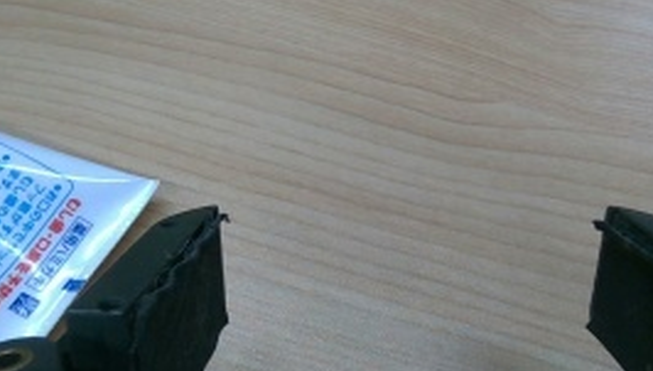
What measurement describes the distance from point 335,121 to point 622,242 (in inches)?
3.78

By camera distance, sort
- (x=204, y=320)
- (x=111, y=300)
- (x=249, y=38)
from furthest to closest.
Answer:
(x=249, y=38) → (x=204, y=320) → (x=111, y=300)

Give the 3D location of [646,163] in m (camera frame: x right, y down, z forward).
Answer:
(0.095, -0.007, 0.152)

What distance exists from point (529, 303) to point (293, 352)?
58mm

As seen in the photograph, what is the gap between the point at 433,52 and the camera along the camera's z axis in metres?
0.180

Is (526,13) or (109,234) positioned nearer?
(109,234)

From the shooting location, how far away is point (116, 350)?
6.4 cm

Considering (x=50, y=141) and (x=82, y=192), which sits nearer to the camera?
(x=82, y=192)

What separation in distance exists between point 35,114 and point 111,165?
33 millimetres

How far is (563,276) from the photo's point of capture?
0.131 meters

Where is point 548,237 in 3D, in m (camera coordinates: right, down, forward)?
(0.059, 0.014, 0.138)

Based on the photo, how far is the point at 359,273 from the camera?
0.133 meters

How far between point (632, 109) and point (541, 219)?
0.186 feet

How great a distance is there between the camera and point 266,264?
135 mm

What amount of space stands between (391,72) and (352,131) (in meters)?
0.029

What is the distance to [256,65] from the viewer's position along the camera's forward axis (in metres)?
0.177

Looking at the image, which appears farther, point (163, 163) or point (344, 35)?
point (344, 35)

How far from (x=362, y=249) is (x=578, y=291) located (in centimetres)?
5.5

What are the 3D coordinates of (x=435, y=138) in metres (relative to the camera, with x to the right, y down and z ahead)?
(0.033, -0.014, 0.158)

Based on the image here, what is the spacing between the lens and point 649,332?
7.6 centimetres

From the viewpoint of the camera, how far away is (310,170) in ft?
0.498

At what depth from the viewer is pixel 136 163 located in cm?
15.4

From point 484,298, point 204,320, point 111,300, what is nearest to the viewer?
point 111,300
